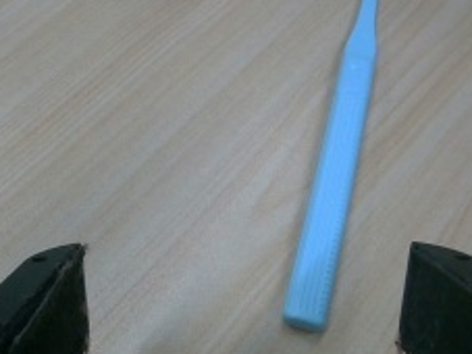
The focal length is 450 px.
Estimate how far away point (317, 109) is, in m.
0.164
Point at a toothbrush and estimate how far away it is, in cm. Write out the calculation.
Pixel: (312, 280)
Edges: (320, 154), (357, 162)
Size in pixels = sqrt((357 - 320)**2 + (162 - 154)**2) = 38 px
True size ~ 1.2 cm
Distance from the camera = focal length * true size / size in pixels = 450 * 1.2 / 38 = 14.2 cm
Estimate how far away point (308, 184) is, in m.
0.151
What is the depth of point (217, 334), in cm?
13.1
